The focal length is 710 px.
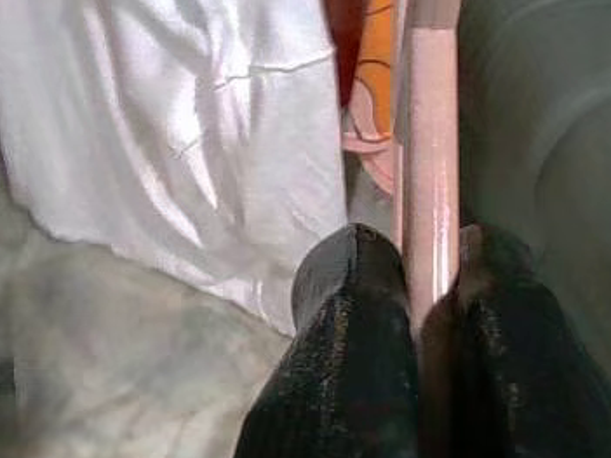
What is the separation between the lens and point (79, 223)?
99.4 cm

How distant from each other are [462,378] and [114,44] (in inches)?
25.85

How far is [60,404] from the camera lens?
2.937 feet

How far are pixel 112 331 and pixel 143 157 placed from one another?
28.3 centimetres

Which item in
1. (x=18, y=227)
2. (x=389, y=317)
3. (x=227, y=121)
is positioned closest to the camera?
(x=389, y=317)

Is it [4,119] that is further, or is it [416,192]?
[4,119]

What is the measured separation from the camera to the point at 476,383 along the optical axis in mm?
68

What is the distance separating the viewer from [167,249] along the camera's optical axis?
0.901 m

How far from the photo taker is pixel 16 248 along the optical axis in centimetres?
103.9

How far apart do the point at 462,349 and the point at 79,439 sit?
2.889 feet

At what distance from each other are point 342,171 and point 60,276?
50.3cm

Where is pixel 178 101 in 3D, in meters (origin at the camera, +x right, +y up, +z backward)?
(-0.119, 0.120, -0.675)

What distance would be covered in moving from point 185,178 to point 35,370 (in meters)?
0.355

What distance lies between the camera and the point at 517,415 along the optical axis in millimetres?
59

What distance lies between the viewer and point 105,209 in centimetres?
93.0

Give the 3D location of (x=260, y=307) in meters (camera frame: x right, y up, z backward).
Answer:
(-0.056, -0.099, -0.902)

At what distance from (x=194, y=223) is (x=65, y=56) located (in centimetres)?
22.4

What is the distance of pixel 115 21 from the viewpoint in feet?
2.110

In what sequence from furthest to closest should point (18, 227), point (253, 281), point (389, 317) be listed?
1. point (18, 227)
2. point (253, 281)
3. point (389, 317)

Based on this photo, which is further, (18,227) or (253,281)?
(18,227)

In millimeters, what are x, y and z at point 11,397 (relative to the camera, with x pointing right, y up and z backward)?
(-360, -208, -903)

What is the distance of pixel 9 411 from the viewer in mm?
895

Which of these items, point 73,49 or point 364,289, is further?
point 73,49
